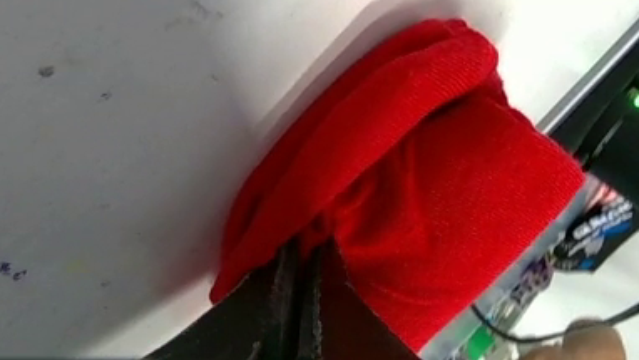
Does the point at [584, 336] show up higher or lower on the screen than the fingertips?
Lower
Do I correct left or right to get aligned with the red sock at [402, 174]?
Right
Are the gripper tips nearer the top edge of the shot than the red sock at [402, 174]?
No
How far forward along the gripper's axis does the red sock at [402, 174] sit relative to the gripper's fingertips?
0.005 m
